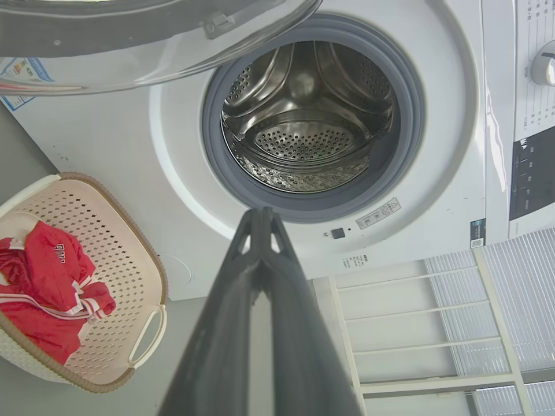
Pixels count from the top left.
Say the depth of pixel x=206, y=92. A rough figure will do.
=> About 0.43 metres.
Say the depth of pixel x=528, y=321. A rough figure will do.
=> About 1.65 metres.
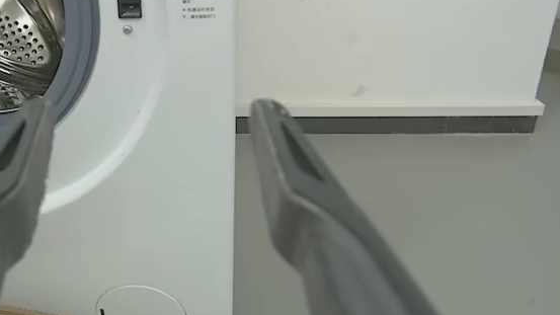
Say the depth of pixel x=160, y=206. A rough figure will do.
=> About 0.54 metres.
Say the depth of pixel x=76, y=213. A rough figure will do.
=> About 0.54 metres.
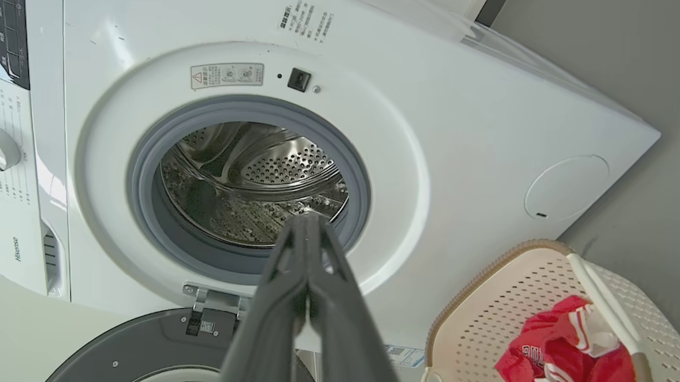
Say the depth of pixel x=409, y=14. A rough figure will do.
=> About 0.41 metres.
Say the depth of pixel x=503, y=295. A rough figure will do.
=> About 0.57 metres.
